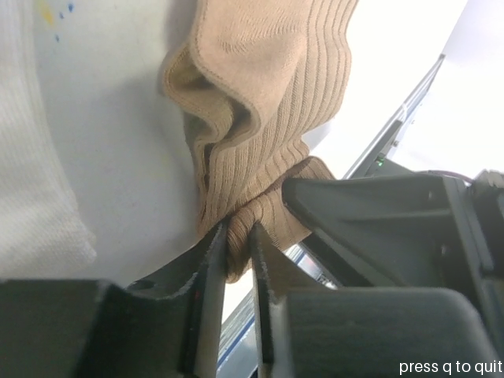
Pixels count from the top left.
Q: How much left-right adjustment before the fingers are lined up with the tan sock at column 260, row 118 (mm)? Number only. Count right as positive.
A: 9
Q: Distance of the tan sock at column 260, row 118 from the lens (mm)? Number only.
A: 96
